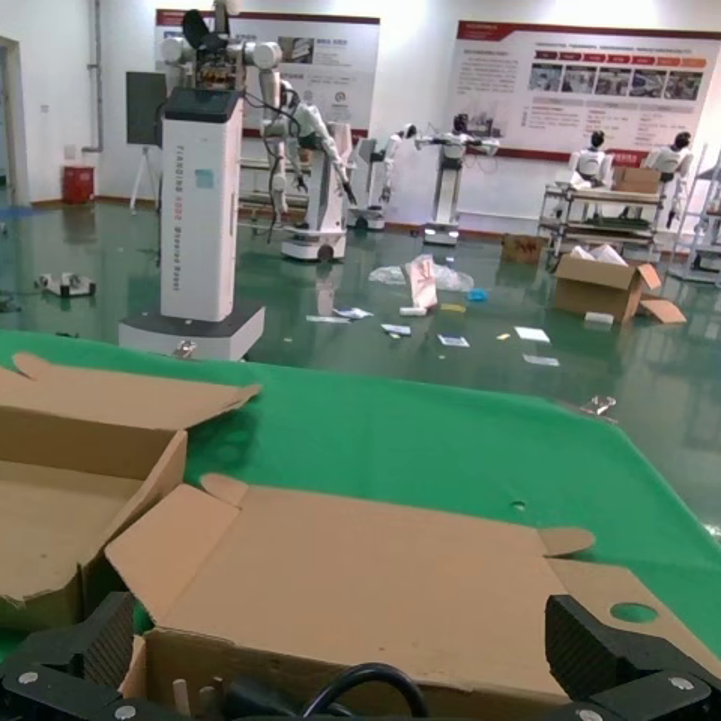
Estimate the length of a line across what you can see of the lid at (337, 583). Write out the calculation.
Physical size ≈ 36.4 cm
Endpoints: (109, 549), (694, 636)
Size in the image = √((694 − 109)² + (636 − 549)²) = 591 px
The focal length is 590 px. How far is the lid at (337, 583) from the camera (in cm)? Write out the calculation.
Distance = focal length × physical size / size in the image = 590 × 36.4 / 591 = 36.3 cm
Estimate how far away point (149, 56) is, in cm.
667.8
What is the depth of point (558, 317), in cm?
423.5
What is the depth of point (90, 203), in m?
7.270
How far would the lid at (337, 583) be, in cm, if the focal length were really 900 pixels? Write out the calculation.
Distance = focal length × physical size / size in the image = 900 × 36.4 / 591 = 55.4 cm
